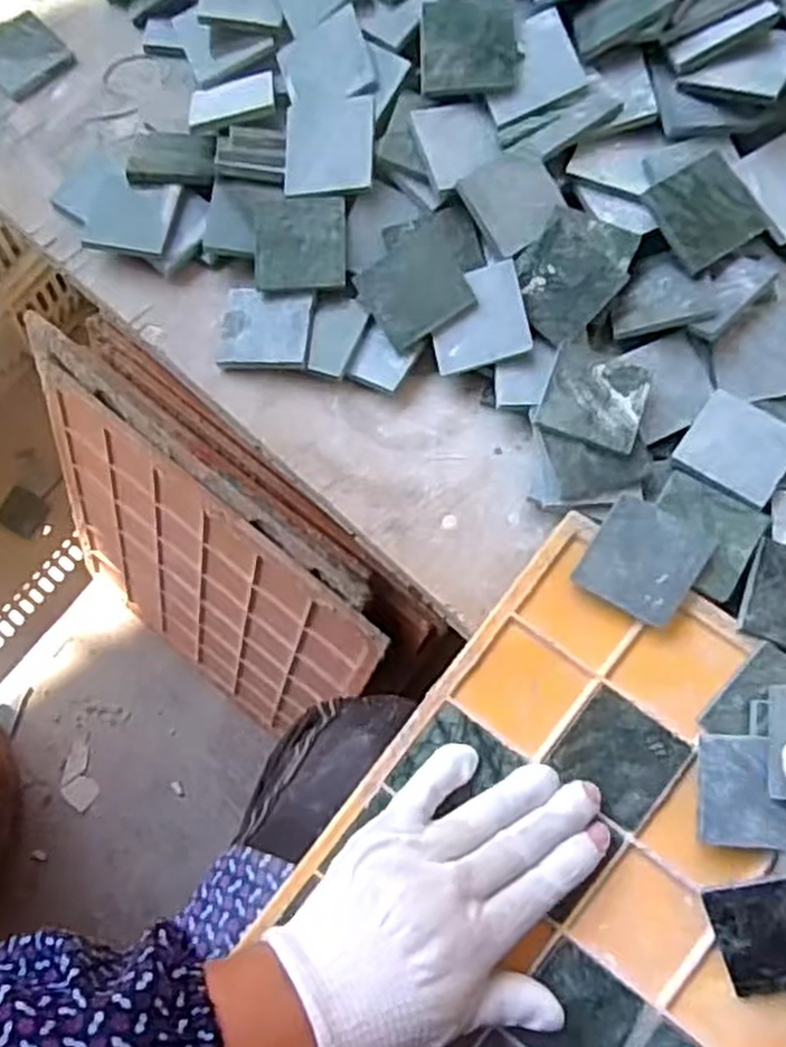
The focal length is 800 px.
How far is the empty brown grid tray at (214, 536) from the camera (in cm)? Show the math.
Edges: (25, 334), (388, 645)
True size ≈ 42.4 cm
Apparent size = sqrt((388 - 25)^2 + (645 - 334)^2) = 478 px
Distance from the camera = focal length * true size / apparent size = 800 * 42.4 / 478 = 71.0 cm
